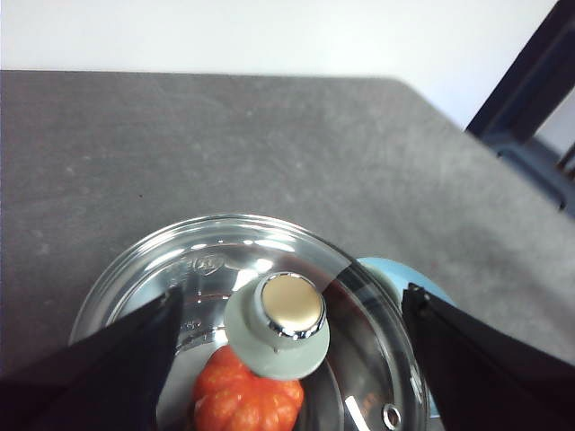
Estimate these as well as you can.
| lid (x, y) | (243, 306) |
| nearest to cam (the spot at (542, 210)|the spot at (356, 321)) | the spot at (356, 321) |
